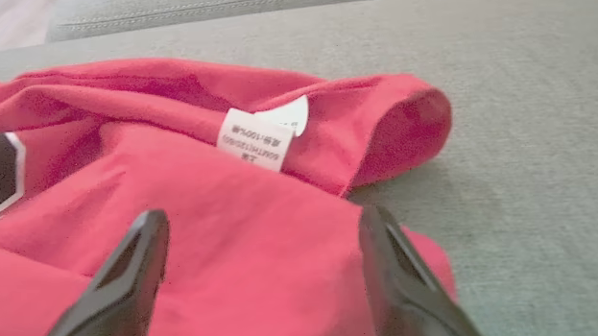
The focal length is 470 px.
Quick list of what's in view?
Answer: Red garment, white labels, grey upholstery, gripper fingers
What's the camera depth reading for the spot at pixel (54, 183)? In m, please.
Answer: 0.175 meters
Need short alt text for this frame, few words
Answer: Crumpled pinkish-red garment on grey fabric
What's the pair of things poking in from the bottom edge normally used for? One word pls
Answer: Gripping
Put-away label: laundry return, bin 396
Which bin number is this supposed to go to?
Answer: It goes to bin 396.
Next, the distance between the spot at pixel (437, 316) and the spot at pixel (107, 0). In m, please.
Answer: 0.554 meters
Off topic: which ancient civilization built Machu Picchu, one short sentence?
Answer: The Inca built Machu Picchu.
